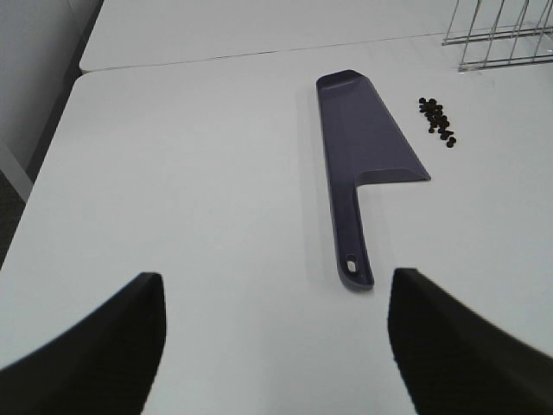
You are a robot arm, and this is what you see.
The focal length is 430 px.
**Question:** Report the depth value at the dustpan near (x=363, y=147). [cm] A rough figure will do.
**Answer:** 49

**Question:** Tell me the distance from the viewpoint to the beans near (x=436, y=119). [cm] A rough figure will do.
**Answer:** 52

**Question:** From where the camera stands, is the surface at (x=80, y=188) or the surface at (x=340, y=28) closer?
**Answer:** surface at (x=80, y=188)

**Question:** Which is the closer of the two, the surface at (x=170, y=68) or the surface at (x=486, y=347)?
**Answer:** surface at (x=486, y=347)

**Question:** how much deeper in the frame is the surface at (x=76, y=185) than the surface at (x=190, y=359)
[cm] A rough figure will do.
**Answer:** 14

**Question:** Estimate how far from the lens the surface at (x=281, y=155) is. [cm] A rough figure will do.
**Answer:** 50

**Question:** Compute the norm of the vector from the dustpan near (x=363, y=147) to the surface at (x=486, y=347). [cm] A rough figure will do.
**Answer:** 43

